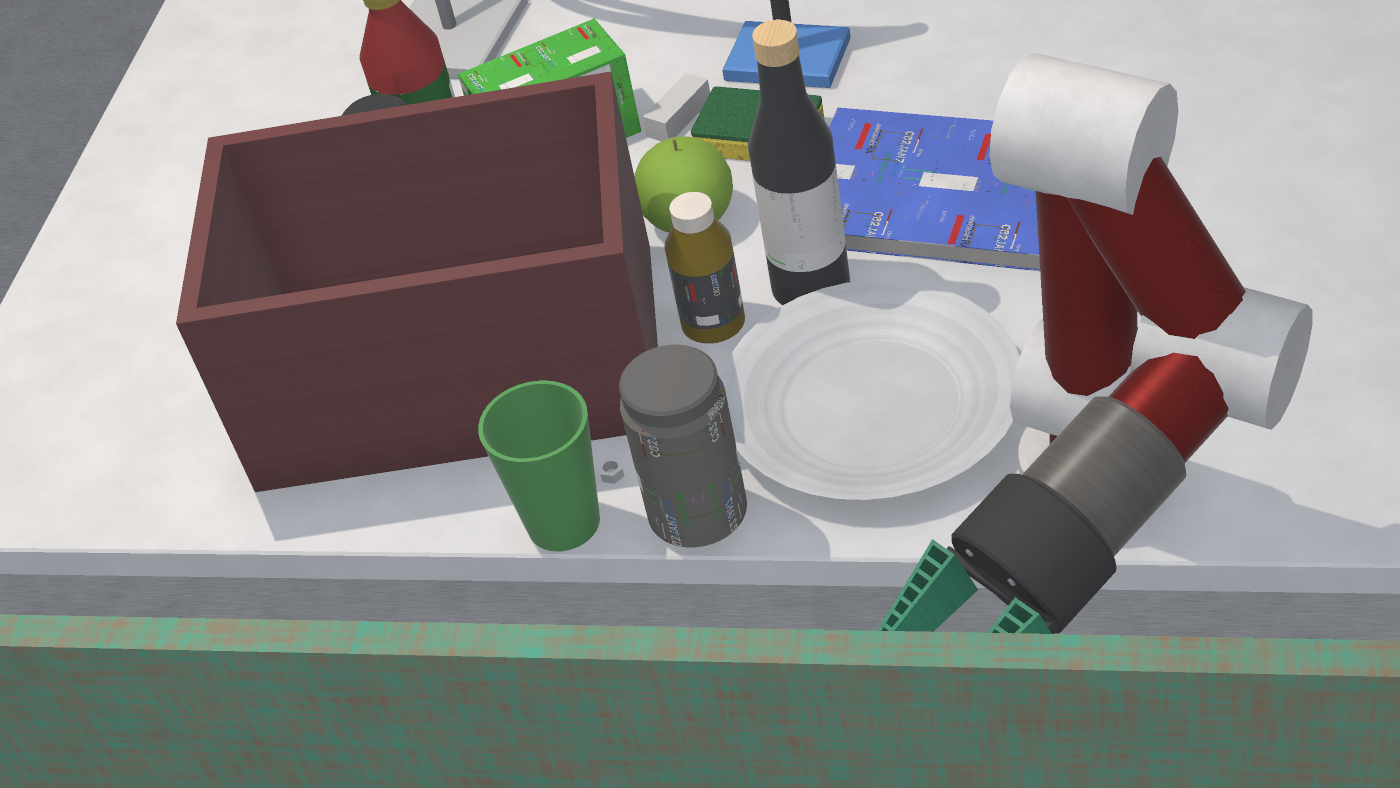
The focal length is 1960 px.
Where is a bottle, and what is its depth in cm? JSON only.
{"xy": [794, 173], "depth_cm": 136.3}
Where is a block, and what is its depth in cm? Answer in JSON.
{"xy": [676, 107], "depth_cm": 162.0}
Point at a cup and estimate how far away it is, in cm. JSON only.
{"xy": [554, 478], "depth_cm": 126.7}
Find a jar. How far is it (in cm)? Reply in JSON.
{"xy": [682, 445], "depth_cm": 123.6}
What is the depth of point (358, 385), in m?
1.343
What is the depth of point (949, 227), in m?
1.474
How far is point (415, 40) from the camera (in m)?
1.505
